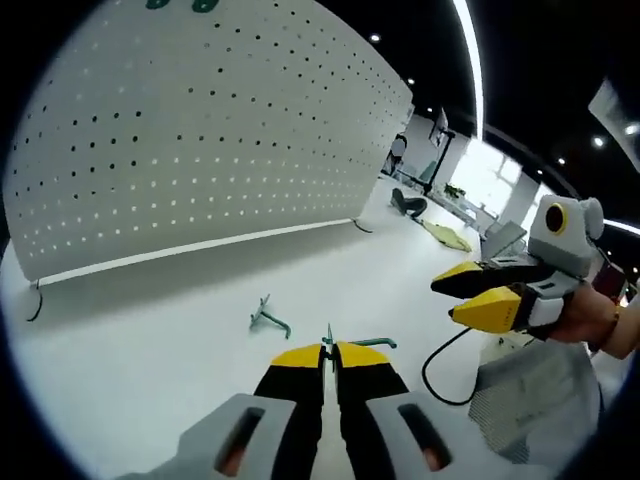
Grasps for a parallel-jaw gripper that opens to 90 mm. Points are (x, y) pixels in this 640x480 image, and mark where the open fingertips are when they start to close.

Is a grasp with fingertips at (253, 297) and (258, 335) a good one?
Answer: Yes

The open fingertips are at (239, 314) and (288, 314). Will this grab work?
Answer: Yes

